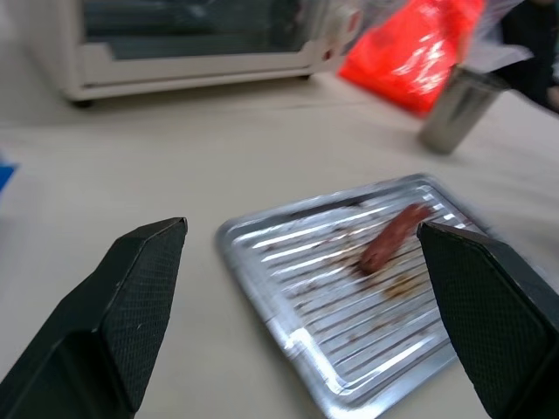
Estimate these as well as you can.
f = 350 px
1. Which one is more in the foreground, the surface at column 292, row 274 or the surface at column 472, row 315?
the surface at column 472, row 315
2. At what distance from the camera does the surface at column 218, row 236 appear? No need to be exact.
22 centimeters
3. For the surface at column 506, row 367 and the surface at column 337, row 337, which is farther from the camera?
the surface at column 337, row 337
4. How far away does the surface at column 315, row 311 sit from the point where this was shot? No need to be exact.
20 centimeters
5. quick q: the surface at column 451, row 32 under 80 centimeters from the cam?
yes
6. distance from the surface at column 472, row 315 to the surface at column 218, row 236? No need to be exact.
17 centimeters
